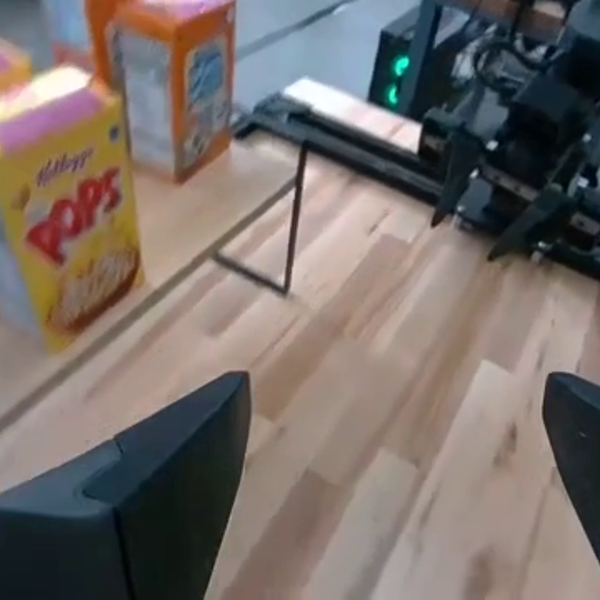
Would you say the orange cereal box at pixel <82, 42> is left or right of the gripper?
Left
How far forward, along the gripper's axis, is the orange cereal box at pixel <82, 42> from the tips of the jaws? A rough figure will do.
12 in
How far do the arm's fingertips sit from the yellow box at pixel <30, 155>? A rough figure will do.
8 in
